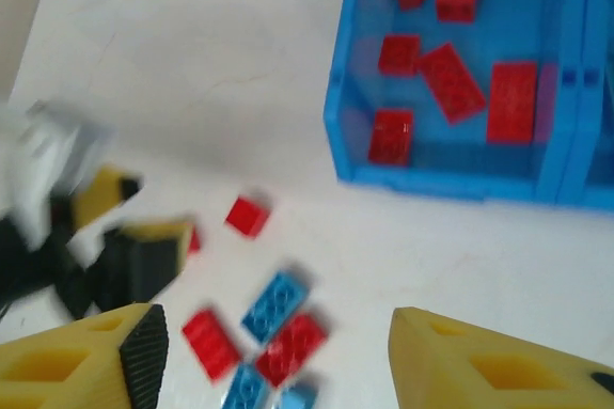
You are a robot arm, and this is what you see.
In 3D, how far are the fingertips from the blue lego near <285, 294> (m)?
Answer:
0.300 m
The red lego near <460, 99> right of the gripper? (Y/N)
Answer:
Y
How much more forward travel do the fingers need to be level with the red lego near <460, 99> (m)?
Answer:
0.276 m
